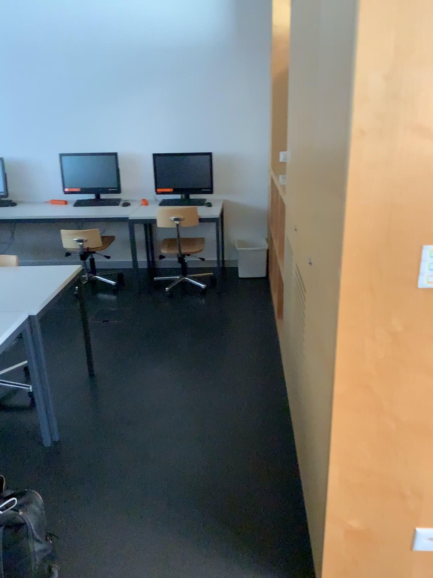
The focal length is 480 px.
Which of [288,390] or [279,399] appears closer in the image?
[288,390]

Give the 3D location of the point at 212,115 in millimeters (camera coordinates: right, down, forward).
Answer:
(-35, -1629, 4652)

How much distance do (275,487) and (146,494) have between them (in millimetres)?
560

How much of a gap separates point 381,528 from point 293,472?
701mm

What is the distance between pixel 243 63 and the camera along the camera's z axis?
4488mm

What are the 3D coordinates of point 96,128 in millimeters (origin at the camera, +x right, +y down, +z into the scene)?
(-1182, -1533, 4762)

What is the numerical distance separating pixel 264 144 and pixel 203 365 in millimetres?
2561

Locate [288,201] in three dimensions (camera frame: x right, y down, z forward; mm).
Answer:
(348, -388, 2271)

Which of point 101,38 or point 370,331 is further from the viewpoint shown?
point 101,38

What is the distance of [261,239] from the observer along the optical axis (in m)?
4.86

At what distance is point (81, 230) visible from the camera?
4598 millimetres

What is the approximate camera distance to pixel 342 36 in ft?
3.69

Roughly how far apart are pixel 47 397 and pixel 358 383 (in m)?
1.75

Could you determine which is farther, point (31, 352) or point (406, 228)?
point (31, 352)

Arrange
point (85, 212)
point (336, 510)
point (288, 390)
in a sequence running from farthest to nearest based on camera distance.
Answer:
1. point (85, 212)
2. point (288, 390)
3. point (336, 510)

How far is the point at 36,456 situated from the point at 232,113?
356 cm

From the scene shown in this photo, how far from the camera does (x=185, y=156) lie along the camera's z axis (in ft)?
15.2

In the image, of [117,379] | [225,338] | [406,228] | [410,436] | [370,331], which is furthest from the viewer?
[225,338]

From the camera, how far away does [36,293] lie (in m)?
2.41

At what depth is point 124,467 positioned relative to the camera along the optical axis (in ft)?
7.34

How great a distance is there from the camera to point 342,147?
1.16m

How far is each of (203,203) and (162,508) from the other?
3.10 metres

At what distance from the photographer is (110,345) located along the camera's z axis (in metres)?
3.44
